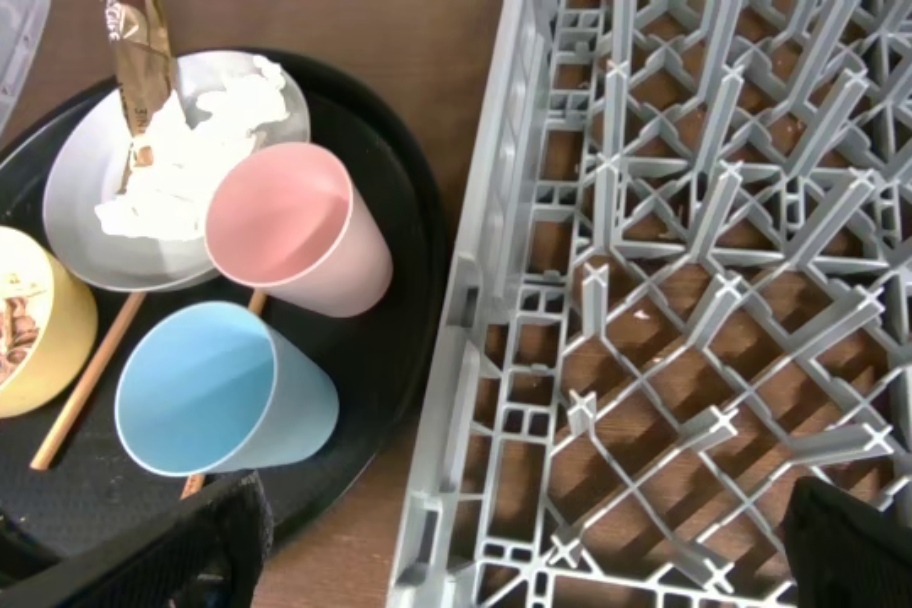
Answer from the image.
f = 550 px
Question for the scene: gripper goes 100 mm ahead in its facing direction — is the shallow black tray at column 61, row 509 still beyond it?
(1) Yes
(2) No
1
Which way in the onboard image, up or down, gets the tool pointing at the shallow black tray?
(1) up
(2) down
2
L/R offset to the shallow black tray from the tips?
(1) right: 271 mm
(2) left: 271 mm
2
